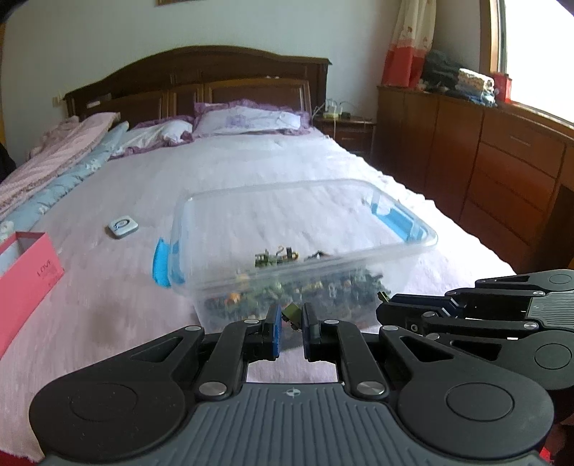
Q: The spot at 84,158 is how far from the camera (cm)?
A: 104.3 cm
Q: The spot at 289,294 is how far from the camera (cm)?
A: 25.0 cm
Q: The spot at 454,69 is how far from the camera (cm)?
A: 131.5 cm
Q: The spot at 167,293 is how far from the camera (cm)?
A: 37.8 cm
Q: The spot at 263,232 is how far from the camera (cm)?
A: 53.3 cm
